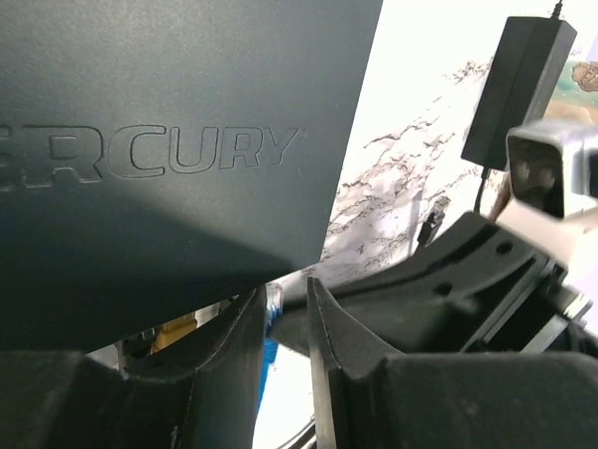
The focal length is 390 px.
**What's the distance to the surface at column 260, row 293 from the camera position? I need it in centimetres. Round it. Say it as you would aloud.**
Thirteen centimetres

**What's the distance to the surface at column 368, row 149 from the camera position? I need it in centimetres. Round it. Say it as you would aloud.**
Twenty centimetres

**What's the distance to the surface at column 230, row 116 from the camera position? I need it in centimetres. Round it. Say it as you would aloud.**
Ten centimetres

